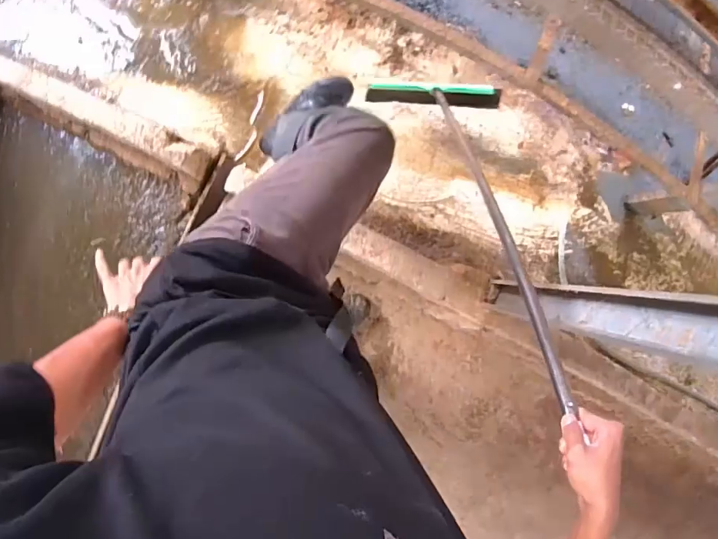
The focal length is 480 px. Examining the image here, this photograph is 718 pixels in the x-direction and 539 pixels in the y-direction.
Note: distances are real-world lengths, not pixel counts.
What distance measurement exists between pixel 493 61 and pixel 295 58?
2.180ft

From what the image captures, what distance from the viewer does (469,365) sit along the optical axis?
1420 millimetres

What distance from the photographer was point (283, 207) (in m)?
0.512

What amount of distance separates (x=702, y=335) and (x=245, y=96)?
134.7 centimetres

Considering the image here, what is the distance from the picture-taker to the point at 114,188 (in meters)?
1.353

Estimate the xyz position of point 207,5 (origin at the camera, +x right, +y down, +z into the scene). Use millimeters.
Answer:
(-500, -907, 1374)

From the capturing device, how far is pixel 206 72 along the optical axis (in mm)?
1367

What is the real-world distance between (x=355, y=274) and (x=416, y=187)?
322 millimetres

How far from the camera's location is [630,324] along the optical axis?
0.567 m

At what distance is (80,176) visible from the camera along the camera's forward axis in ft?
4.440

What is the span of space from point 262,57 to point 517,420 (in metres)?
1.413

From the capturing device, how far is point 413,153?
141.5cm

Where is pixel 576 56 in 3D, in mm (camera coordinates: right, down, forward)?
(752, -721, 1376)

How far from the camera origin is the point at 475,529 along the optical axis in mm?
1436

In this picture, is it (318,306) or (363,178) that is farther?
(363,178)

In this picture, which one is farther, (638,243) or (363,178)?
(638,243)

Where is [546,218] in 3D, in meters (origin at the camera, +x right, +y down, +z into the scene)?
(0.604, -0.165, 1.434)

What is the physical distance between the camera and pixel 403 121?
140.7 cm

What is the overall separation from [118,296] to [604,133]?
1.093 meters

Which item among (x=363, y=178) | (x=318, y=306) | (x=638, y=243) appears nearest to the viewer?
(x=318, y=306)

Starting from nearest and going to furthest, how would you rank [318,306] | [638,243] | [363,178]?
[318,306] → [363,178] → [638,243]

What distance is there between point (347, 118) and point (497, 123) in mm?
925
